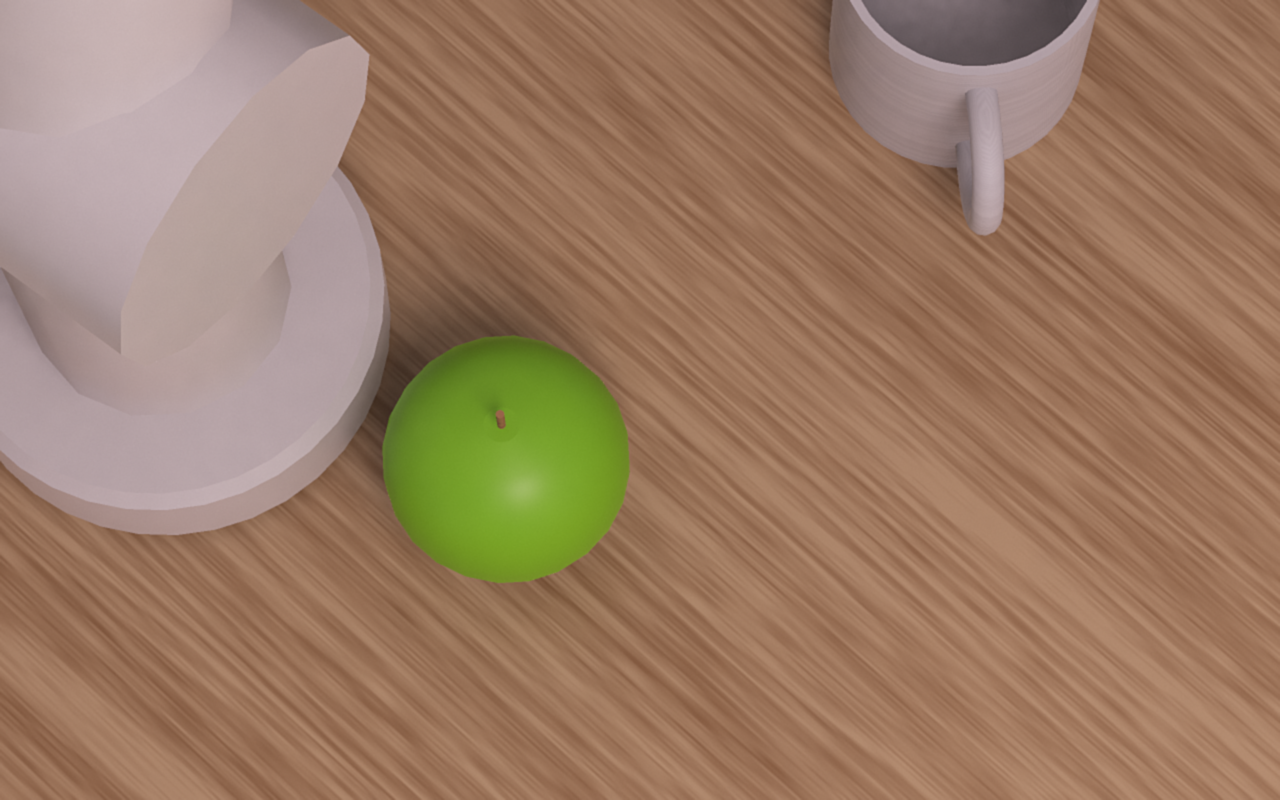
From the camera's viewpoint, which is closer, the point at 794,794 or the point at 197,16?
the point at 197,16

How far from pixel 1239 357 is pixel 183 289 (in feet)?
1.193

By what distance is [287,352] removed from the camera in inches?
45.74

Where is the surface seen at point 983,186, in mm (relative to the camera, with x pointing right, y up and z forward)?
(103, 64, 1150)

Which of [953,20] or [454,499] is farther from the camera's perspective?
[953,20]

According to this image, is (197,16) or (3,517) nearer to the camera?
(197,16)

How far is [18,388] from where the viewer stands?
115.9 centimetres

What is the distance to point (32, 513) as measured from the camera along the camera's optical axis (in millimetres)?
1183

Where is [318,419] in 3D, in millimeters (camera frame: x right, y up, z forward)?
(-97, -6, 1155)

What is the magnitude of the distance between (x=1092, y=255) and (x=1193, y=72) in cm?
7.1

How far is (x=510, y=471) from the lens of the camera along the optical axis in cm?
111.6

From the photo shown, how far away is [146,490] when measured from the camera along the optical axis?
1.149m

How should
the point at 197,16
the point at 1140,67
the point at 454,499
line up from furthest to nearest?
1. the point at 1140,67
2. the point at 454,499
3. the point at 197,16

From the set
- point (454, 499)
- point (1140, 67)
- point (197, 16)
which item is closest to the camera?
point (197, 16)

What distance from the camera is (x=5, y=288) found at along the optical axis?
46.02 inches

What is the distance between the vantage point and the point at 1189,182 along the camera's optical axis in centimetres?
121.4

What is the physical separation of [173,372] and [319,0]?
6.74 inches

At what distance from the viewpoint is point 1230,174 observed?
1.214 meters

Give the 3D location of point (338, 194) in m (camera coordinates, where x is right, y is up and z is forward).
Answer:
(-0.093, 0.063, 1.178)

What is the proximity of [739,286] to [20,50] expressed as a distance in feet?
1.092

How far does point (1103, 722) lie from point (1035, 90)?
0.635 feet

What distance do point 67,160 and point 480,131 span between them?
27.8 centimetres

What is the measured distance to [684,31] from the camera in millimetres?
1231
